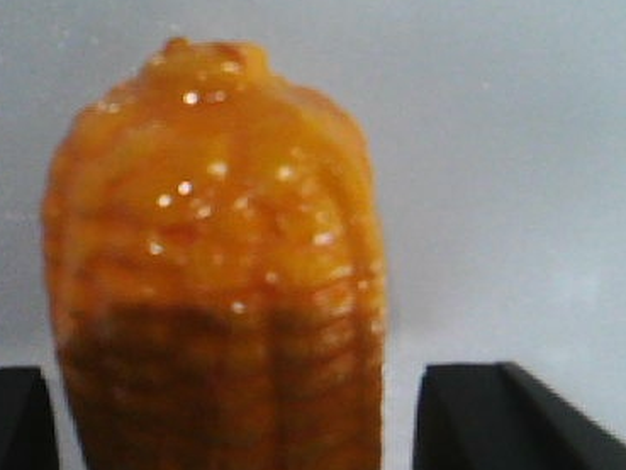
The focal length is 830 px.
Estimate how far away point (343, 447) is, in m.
0.10
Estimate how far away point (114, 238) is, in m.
0.09
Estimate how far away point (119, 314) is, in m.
0.09
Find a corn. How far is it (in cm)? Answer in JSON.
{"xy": [214, 243], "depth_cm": 8.9}
